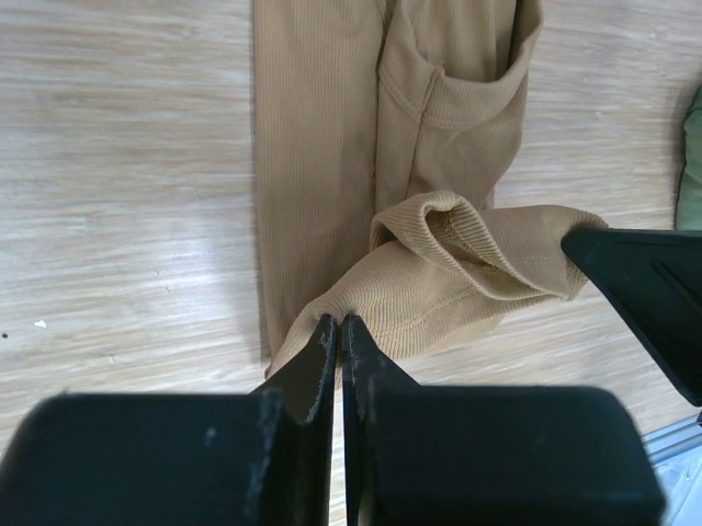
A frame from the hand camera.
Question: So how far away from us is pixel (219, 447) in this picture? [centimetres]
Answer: 3.1 cm

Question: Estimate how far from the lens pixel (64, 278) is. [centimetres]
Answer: 20.0 cm

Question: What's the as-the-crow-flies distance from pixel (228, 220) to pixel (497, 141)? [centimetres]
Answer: 15.7 cm

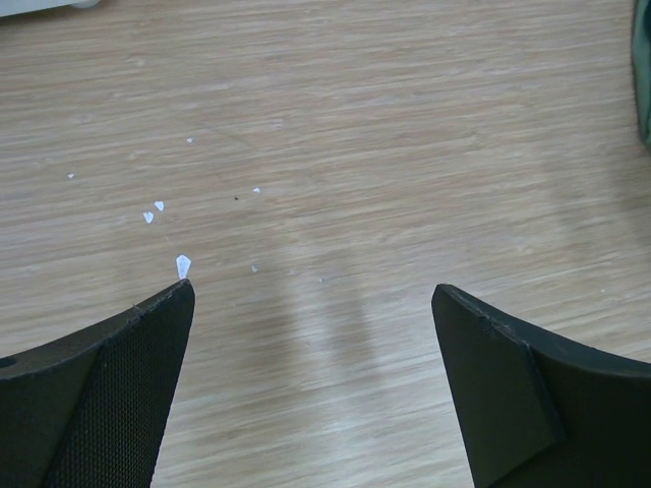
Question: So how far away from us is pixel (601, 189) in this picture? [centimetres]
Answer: 30.8 cm

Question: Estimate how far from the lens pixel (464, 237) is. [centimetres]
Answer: 28.7 cm

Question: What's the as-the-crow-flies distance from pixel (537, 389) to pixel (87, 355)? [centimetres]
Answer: 9.5 cm

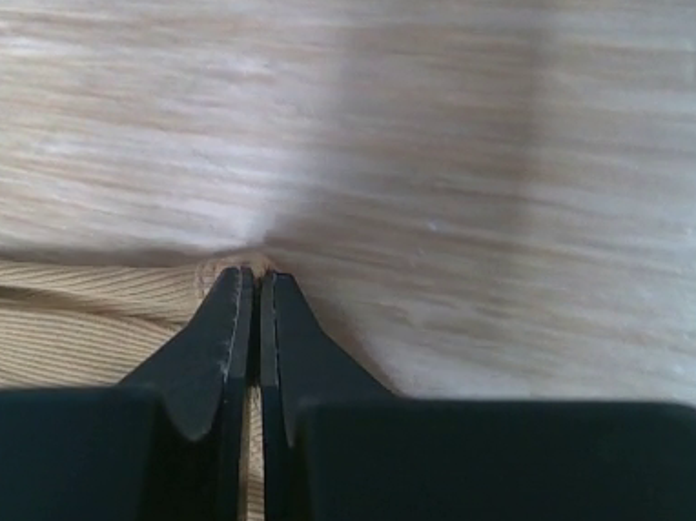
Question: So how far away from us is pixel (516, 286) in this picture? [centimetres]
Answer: 13.7 cm

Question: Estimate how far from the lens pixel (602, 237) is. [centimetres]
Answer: 12.9 cm

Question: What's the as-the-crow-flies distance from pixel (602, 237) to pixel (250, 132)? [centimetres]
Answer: 6.8 cm

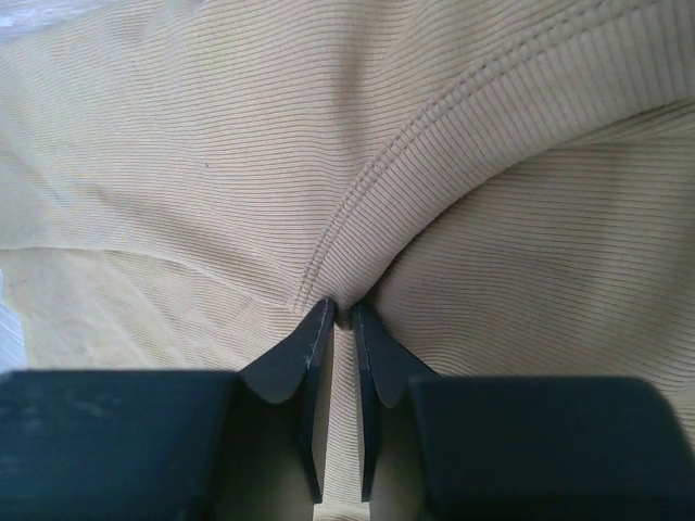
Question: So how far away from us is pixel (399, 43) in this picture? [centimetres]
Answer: 11.8 cm

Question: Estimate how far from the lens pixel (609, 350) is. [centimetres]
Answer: 11.1 cm

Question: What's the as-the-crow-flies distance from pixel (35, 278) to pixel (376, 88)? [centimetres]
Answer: 31.0 cm

